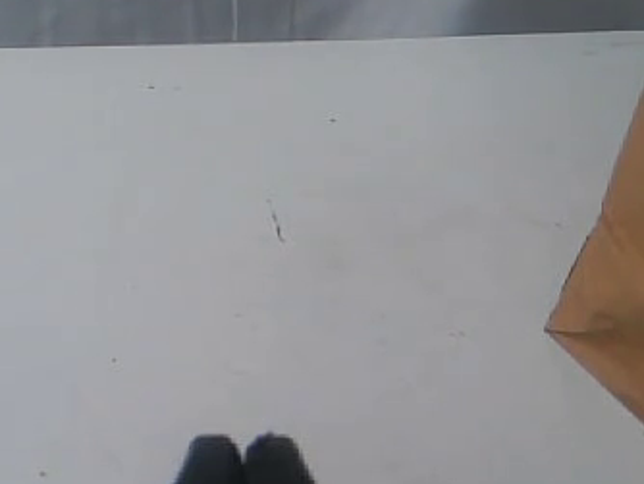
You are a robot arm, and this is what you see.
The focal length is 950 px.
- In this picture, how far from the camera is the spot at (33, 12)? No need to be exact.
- Roughly 74 cm.
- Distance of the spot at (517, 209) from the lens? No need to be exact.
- The camera is 53 cm from the spot at (517, 209).
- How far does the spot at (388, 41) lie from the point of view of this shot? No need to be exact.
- Depth: 75 cm.
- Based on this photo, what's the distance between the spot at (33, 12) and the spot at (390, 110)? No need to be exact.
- That's roughly 31 cm.
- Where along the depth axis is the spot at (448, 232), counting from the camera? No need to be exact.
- Approximately 50 cm.
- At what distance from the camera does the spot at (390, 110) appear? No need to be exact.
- About 63 cm.
